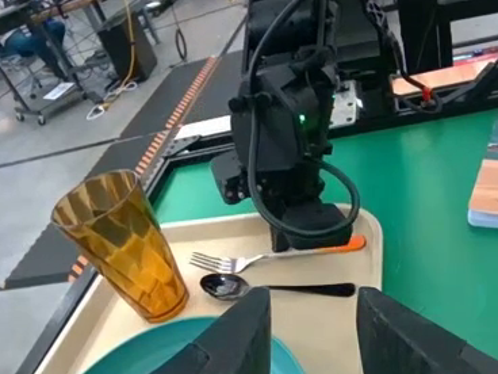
- the handle at (x=341, y=290) or the orange-handled fork in front: The handle.
- the cup estimated length: 17.6 cm.
- the cup width (real): 7.6 cm.
- point-to-point distance the handle at (x=341, y=290)–the cup at (x=103, y=217): 24.8 cm.
